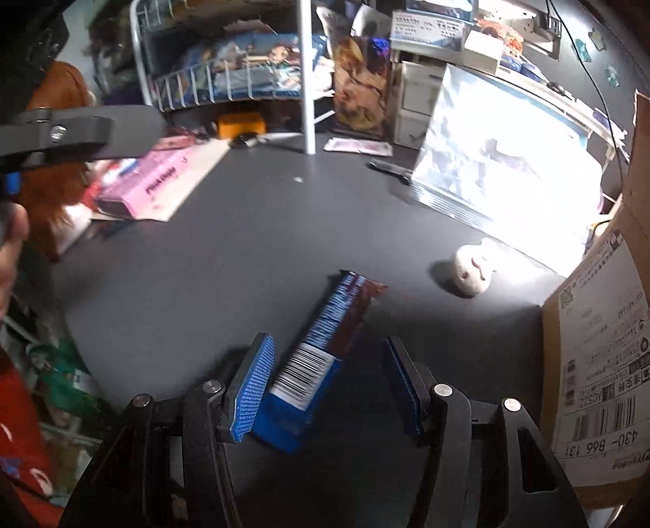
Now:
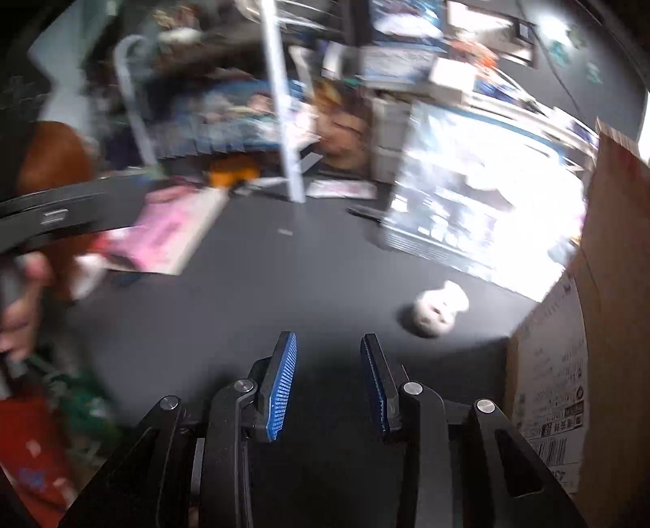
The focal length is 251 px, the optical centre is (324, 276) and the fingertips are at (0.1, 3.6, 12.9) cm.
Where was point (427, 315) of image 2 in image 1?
[467, 268]
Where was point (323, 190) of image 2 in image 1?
[341, 145]
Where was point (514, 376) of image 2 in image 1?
[557, 345]
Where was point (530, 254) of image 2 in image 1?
[556, 228]
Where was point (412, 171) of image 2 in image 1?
[441, 130]
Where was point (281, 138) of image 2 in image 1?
[302, 87]
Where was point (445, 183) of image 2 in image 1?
[474, 146]
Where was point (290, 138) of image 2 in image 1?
[311, 90]
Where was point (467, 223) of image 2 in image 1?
[496, 187]
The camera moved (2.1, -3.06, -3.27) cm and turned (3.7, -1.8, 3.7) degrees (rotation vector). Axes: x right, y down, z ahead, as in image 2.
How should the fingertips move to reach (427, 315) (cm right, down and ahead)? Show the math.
Match in image 1: (467, 268)
Lens distortion: too large to triangulate
Depth ≈ 17.7 cm
Right of the camera ≈ 7.8 cm
Down from the camera ≈ 2.9 cm
Offset = (right, down, depth) - fingertips = (7.8, 2.9, 17.7) - (0.1, 3.6, 12.9) = (7.7, -0.7, 4.8) cm
Would the fingertips close on that exact spot? no
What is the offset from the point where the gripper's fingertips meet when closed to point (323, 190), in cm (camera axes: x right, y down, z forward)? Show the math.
Match in image 1: (341, 145)
Lens distortion: too large to triangulate
Depth ≈ 33.7 cm
Right of the camera ≈ -0.1 cm
Down from the camera ≈ -12.1 cm
Offset = (right, down, depth) - fingertips = (-0.1, -12.1, 33.7) - (0.1, 3.6, 12.9) = (-0.2, -15.7, 20.8) cm
Would the fingertips close on that exact spot? no
